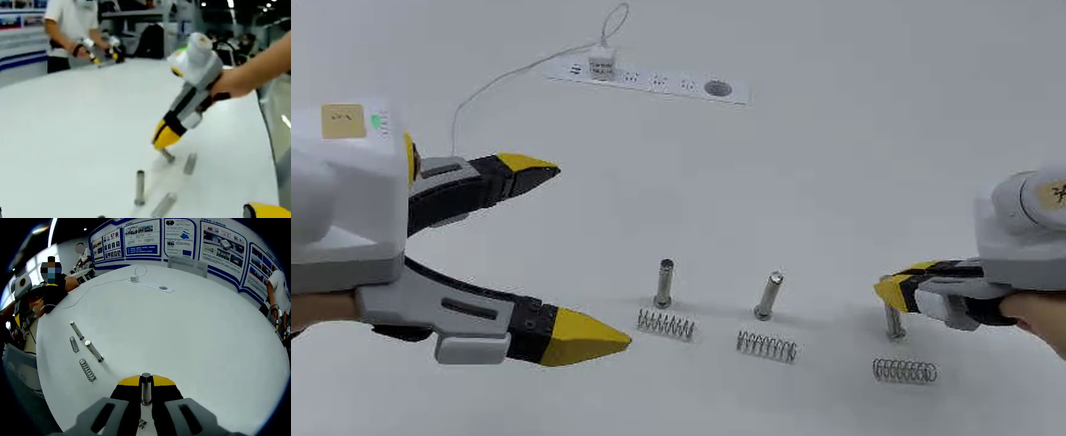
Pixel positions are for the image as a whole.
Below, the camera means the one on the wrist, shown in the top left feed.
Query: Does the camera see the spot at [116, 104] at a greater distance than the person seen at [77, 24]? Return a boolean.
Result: False
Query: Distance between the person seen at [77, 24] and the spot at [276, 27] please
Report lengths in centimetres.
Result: They're about 538.9 centimetres apart.
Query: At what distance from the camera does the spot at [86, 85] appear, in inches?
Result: 37.8 inches.
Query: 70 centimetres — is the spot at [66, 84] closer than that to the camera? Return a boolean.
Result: False
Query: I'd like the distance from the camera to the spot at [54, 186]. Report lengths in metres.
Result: About 0.321 metres from the camera.
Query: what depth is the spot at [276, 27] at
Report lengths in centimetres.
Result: Around 472.3 centimetres.
